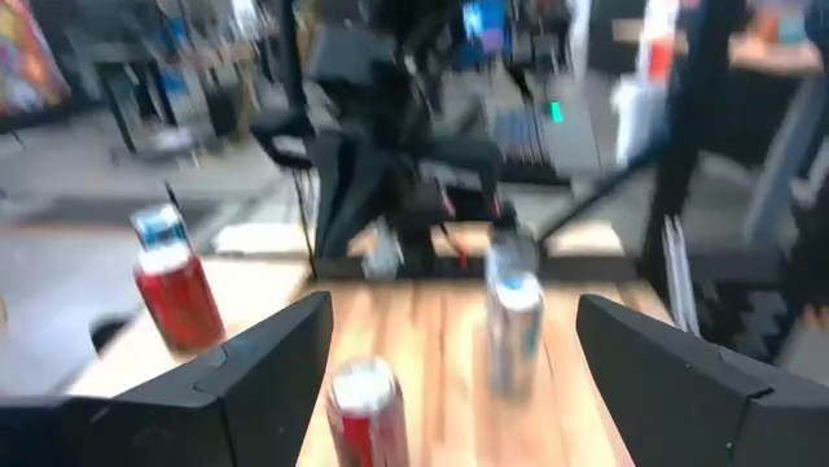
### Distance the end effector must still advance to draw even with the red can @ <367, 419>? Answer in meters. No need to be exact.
I'd say 0.16 m.

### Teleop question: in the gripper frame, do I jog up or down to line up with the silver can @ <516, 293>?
Shift down.

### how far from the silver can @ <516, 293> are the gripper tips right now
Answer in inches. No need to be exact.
Approximately 13 in.

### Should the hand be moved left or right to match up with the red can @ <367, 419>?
That's left.

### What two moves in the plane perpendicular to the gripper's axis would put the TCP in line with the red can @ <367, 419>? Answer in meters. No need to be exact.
It's 0.05 m left and 0.19 m down.

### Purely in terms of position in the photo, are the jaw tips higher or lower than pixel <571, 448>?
The jaw tips are higher in the photo.

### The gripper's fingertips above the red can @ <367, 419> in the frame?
Yes.

